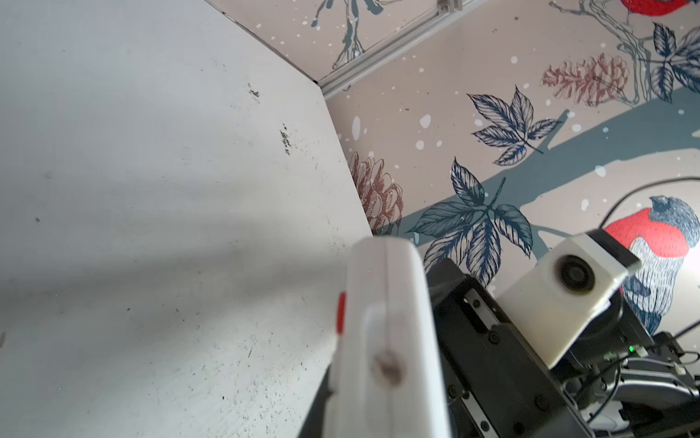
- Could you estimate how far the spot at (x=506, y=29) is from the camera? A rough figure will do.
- 71 cm.
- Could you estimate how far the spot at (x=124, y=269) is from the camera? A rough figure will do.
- 27 cm.
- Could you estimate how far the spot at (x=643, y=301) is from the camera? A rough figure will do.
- 63 cm.
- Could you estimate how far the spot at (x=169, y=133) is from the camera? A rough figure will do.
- 35 cm.
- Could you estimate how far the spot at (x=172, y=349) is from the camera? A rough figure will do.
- 28 cm.
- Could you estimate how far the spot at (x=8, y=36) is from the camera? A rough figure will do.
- 25 cm.
